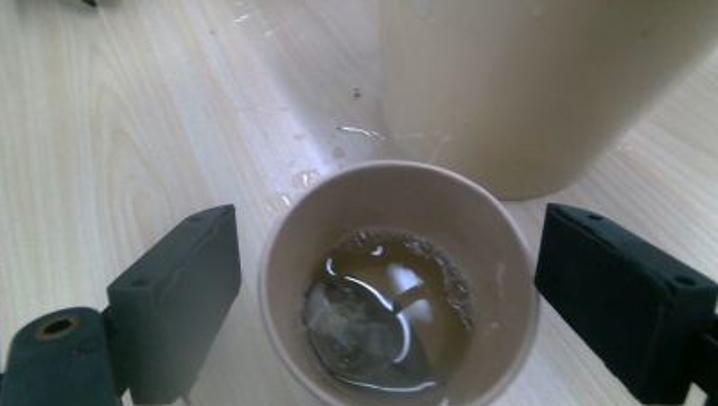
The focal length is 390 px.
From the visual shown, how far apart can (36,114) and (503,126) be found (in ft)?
0.891

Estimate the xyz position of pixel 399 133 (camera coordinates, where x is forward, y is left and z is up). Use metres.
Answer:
(0.221, -0.023, 0.039)

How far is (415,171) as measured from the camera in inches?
4.21

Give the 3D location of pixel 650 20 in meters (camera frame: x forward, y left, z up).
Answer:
(0.111, -0.084, 0.052)

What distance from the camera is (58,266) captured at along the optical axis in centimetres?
19.0

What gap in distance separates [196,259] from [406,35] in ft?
0.423

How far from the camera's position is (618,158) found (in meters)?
0.223

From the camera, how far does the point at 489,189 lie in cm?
20.4

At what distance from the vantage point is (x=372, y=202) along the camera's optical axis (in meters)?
0.118

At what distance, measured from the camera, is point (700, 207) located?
0.208m

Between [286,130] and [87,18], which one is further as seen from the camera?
[87,18]

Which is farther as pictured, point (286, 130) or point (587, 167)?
point (286, 130)

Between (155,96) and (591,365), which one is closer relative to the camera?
(591,365)

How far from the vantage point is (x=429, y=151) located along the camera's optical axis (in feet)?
0.672

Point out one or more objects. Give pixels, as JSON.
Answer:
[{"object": "cup", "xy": [397, 209]}]

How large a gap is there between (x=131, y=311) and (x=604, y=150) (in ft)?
0.667

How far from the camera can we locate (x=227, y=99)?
244 mm

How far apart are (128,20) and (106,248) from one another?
0.184 m
